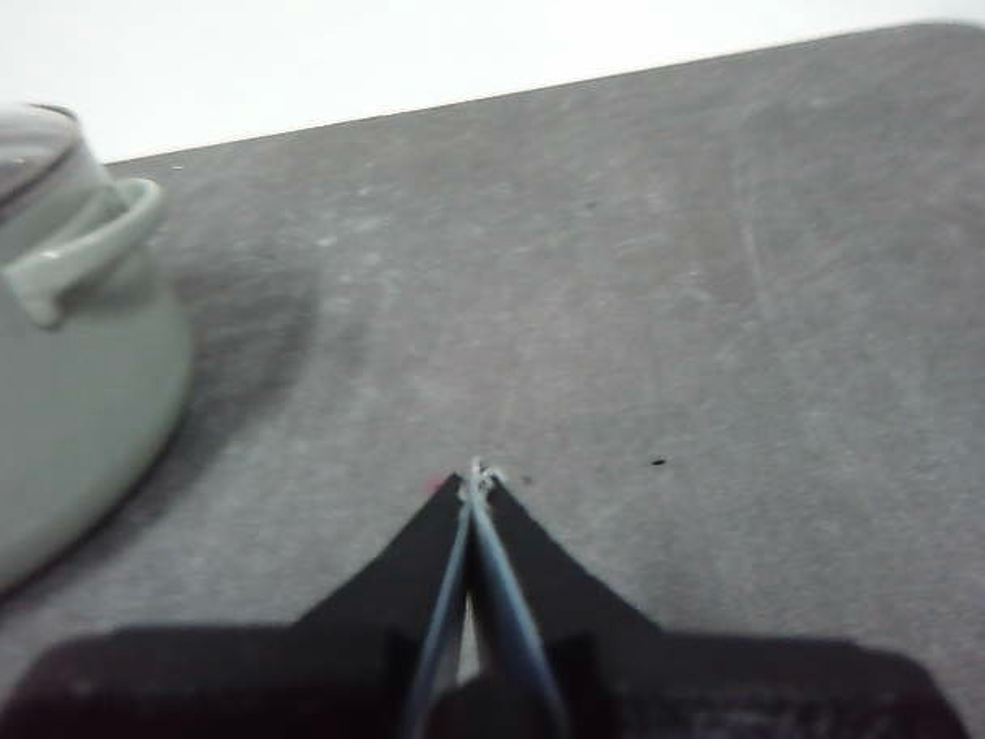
the pot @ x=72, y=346 distance from lens: 27 centimetres
the pot sideways distance from gripper: left: 15 centimetres
